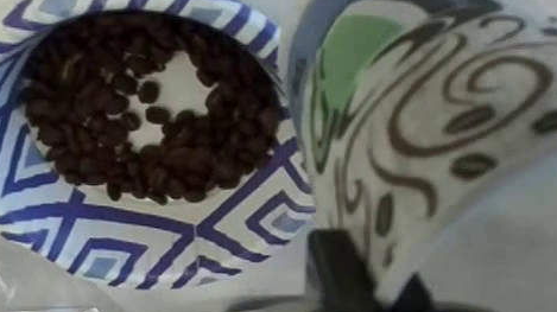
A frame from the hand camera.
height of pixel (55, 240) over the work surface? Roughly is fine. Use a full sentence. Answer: Pixel (55, 240) is 3 centimeters above the work surface.
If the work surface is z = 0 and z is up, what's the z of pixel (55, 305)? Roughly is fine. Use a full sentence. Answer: Measured up from the work surface, pixel (55, 305) is at 3 centimeters.
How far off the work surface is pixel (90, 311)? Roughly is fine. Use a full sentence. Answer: Relative to the work surface, the height of pixel (90, 311) is 3 centimeters.
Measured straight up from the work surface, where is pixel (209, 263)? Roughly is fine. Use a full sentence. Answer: Pixel (209, 263) is 3 centimeters above the work surface.
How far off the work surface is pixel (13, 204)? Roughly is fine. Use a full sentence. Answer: Relative to the work surface, the height of pixel (13, 204) is 3 centimeters.
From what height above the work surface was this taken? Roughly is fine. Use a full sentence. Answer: The camera is 30 centimeters above the work surface.
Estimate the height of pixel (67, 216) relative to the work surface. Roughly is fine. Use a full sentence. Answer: Relative to the work surface, the height of pixel (67, 216) is 2 centimeters.
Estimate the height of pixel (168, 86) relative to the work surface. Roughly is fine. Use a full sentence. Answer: Pixel (168, 86) is 0 centimeters above the work surface.
